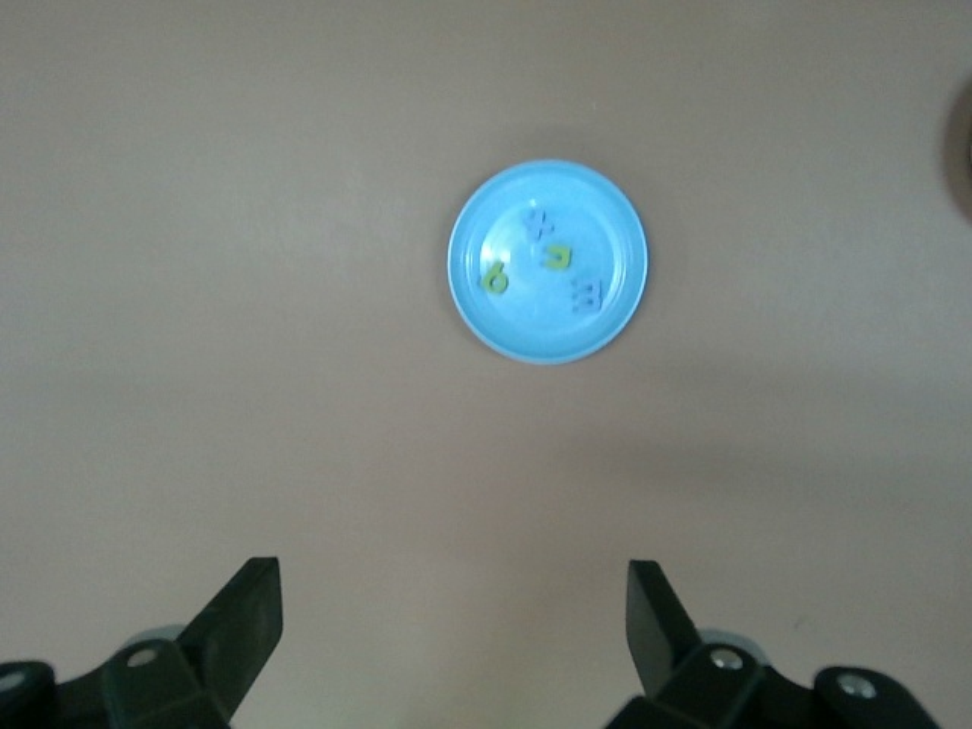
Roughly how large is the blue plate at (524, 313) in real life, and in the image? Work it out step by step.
Actual size ≈ 20.3 cm
Edge pixels: (547, 160), (547, 363)
Apparent size = 363 - 160 = 203 px
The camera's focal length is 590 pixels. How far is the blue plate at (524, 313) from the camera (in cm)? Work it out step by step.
Depth = focal length * actual size / apparent size = 590 * 20.3 / 203 = 59.0 cm
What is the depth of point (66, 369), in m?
0.661
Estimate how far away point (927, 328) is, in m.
0.600
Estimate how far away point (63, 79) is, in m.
0.618
